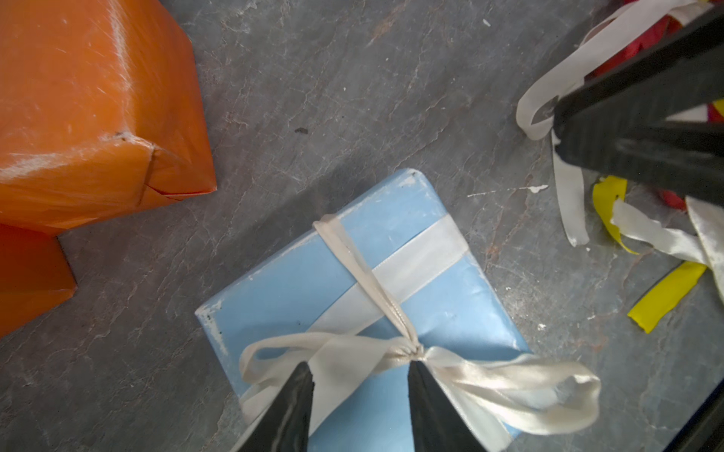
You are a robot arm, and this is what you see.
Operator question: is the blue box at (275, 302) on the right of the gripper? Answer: No
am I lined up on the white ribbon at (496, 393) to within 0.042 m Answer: No
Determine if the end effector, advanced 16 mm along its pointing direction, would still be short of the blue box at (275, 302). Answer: Yes
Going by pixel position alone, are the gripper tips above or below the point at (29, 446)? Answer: Above
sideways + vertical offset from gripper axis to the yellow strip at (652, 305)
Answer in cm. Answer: 22.7 to the right and 5.0 down
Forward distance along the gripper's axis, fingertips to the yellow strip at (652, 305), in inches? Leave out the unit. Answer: 3.4
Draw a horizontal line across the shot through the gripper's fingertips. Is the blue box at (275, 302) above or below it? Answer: Above
